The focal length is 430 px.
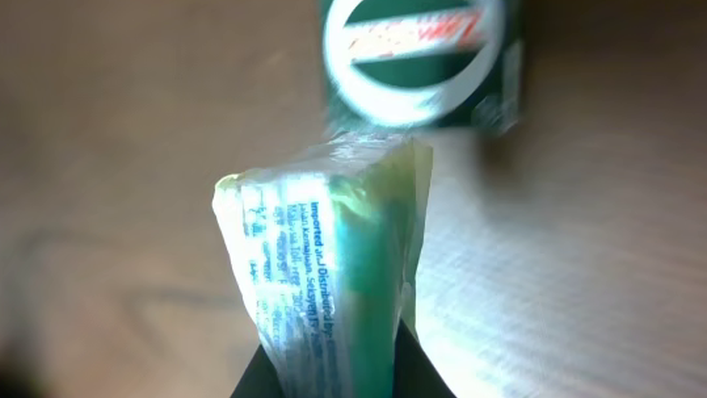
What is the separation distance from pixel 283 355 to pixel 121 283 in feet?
0.805

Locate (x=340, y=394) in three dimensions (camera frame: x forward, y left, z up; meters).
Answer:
(0.063, 0.002, -0.029)

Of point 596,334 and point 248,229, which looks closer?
point 248,229

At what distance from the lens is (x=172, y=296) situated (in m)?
0.247

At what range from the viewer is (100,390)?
12.00 inches

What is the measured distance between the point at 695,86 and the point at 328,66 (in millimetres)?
112

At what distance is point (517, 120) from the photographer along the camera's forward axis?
0.153m

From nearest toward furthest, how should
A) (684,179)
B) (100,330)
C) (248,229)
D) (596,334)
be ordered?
(248,229) < (684,179) < (596,334) < (100,330)

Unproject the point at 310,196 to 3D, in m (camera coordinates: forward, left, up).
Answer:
(0.060, 0.006, 0.000)

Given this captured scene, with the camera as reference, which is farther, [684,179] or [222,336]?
[222,336]

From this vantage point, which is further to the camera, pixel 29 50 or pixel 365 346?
pixel 29 50

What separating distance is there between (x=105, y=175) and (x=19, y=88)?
9.1 centimetres

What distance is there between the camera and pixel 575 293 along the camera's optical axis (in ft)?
0.520

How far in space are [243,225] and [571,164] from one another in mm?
127

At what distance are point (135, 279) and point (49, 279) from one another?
3.86 inches

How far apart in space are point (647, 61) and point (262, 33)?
14.1cm

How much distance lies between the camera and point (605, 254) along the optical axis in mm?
152

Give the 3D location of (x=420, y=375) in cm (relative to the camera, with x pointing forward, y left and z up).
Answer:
(6.6, -1.0, -2.7)

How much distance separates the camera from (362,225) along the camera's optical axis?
6.2 cm

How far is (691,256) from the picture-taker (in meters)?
0.142

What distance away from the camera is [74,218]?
269 mm

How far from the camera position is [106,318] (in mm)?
280

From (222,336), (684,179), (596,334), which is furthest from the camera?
(222,336)
